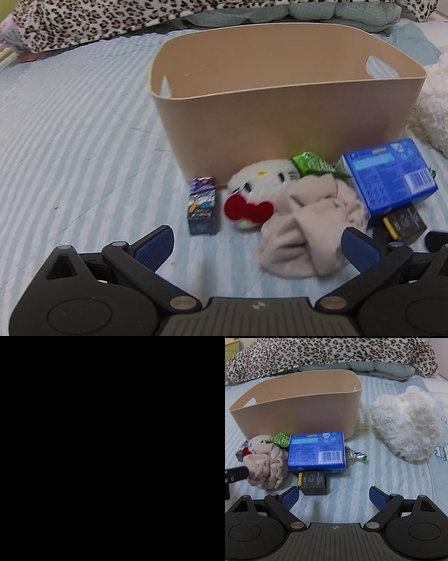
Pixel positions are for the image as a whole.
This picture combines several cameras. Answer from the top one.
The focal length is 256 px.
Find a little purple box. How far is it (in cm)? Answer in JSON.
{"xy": [204, 206], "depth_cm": 21.8}
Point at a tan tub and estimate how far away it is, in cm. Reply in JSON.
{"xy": [286, 115], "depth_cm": 20.4}
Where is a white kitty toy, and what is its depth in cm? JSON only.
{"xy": [262, 188], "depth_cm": 21.0}
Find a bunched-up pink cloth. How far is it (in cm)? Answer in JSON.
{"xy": [310, 231], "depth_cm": 16.0}
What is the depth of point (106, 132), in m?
0.315
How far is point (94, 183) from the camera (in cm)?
25.5
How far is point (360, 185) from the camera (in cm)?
21.1
